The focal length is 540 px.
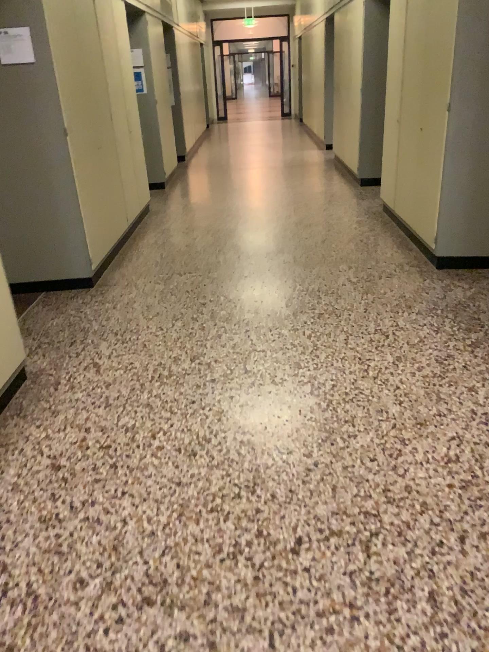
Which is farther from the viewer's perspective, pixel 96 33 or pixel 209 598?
pixel 96 33

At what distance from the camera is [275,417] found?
99.0 inches

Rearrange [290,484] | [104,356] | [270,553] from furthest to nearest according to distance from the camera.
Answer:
[104,356] > [290,484] > [270,553]

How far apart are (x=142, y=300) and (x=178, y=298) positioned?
260 mm

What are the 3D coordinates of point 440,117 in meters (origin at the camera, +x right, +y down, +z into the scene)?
(1.36, -1.39, 3.71)

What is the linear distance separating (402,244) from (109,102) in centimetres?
289

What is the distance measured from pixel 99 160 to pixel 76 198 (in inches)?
29.0

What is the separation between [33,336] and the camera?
347cm

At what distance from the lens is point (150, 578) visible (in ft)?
5.71

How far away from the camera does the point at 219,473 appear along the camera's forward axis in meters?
2.18

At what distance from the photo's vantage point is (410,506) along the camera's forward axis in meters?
1.94

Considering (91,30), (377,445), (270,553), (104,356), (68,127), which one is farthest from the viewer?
(91,30)

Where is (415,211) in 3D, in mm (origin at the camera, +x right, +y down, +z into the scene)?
(1422, -890, 4457)

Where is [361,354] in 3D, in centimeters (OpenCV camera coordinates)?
(66, 20, 300)

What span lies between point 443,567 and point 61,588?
4.00 feet

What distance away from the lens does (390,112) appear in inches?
189

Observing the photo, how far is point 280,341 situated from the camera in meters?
3.20

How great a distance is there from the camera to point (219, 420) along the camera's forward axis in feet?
8.27

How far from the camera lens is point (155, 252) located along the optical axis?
4.87 metres

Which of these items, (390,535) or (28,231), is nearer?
(390,535)

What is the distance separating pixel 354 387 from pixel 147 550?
1.31 metres

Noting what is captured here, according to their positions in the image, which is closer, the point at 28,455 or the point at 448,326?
the point at 28,455

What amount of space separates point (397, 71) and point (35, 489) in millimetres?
4288
